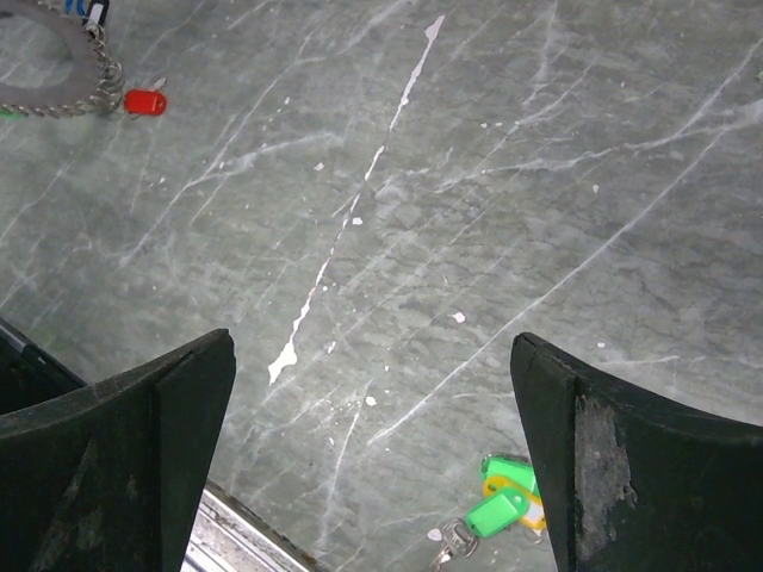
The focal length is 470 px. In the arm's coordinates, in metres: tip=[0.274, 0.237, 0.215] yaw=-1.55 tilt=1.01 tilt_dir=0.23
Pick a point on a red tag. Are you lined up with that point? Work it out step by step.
Red tag: at (141, 101)
Going straight down, the gripper lands at: (476, 331)
Gap right in the image ~ -0.317 m
Gap up in the image ~ 0.219 m
Image right, in the arm's axes = (cos(yaw), sin(yaw)) = (cos(-1.55), sin(-1.55)) = (0.021, -1.000)
Image up, in the arm's axes = (-sin(yaw), cos(yaw)) = (1.000, 0.021)
Move = gap right * image right + gap up * image up = -0.317 * (0.021, -1.000) + 0.219 * (1.000, 0.021) = (0.212, 0.322) m
Goal = tip + move = (0.274, 0.237) + (0.212, 0.322) = (0.486, 0.559) m
Distance to move = sqrt(0.212**2 + 0.322**2) = 0.386 m
Lined up (within 0.02 m)? 0.386 >= 0.02, so no
